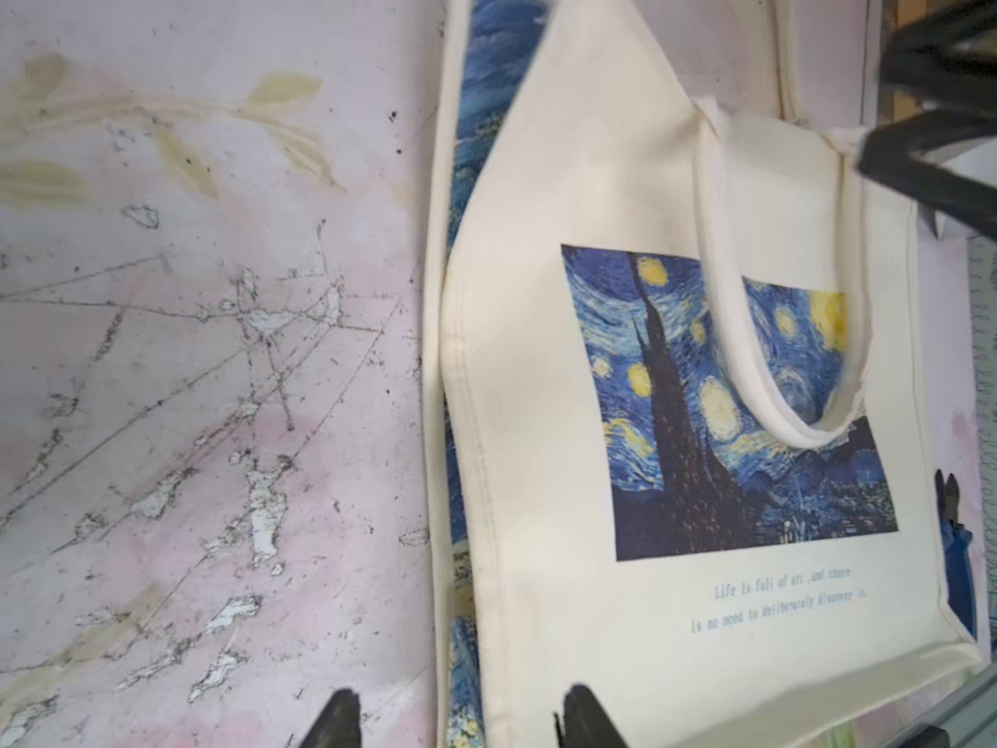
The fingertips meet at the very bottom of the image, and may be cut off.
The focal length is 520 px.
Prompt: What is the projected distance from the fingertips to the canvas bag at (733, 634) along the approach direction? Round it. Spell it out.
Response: Eleven centimetres.

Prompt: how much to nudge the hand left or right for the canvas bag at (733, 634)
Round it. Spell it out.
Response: Thirteen centimetres to the right.

